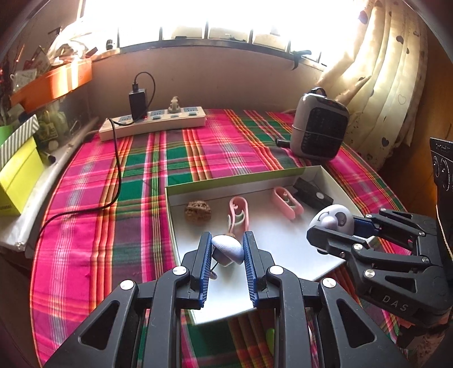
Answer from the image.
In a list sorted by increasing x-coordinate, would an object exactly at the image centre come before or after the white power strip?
after
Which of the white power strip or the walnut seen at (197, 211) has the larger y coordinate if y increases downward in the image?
the walnut
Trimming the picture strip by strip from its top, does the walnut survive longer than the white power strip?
yes
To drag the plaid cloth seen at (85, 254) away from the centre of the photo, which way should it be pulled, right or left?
left
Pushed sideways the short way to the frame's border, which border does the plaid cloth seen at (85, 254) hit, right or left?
left
